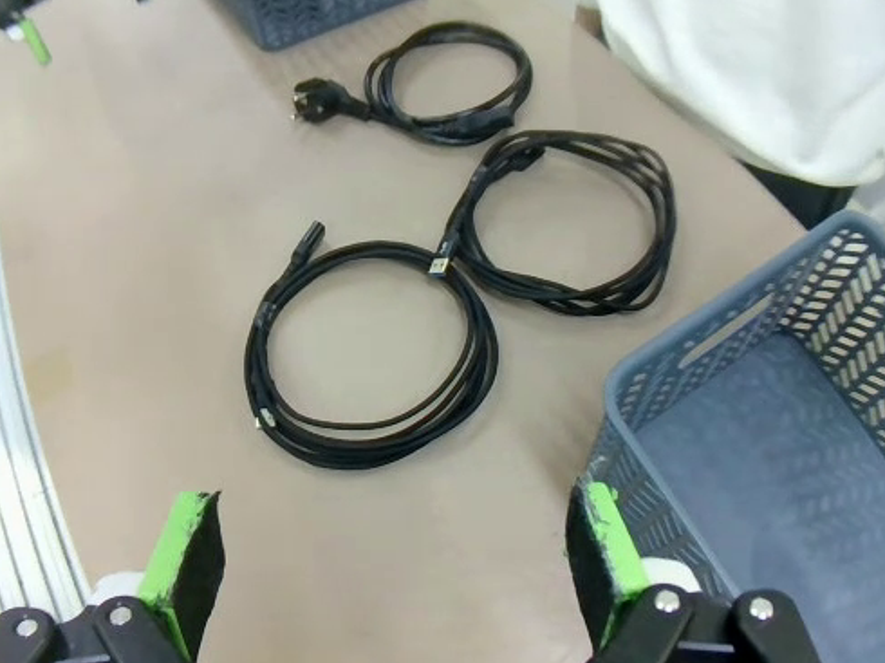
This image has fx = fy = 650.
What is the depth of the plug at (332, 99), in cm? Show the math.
Actual size ≈ 5.3 cm
Edge pixels: (293, 102), (354, 98)
Size in the image = √((354 - 293)² + (102 - 98)²) = 61 px
Distance from the camera = focal length · actual size / size in the image = 650 · 5.3 / 61 = 56.5 cm
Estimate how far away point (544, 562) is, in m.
0.362
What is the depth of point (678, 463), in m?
0.381
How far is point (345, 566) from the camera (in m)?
0.370
